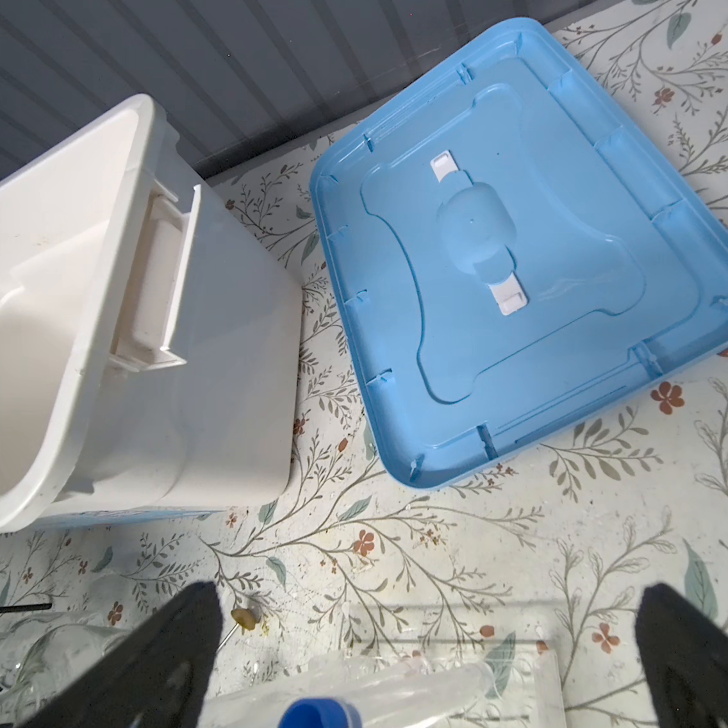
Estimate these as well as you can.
end effector move to the white plastic box seen at <69, 364> (L/R, U/D, F/B) - 154 millimeters left / 1 millimeter up / 108 millimeters forward.
forward fingertip travel left to the blue lid seen at <539, 273> - 229 millimeters.
the blue cap seen at <321, 725> left/right of gripper - Left.
gripper lateral delta to the blue lid seen at <539, 273> - 80 millimeters right.
Vertical TCP aim correction toward the blue cap seen at <321, 725> (wrist cam) - Down.
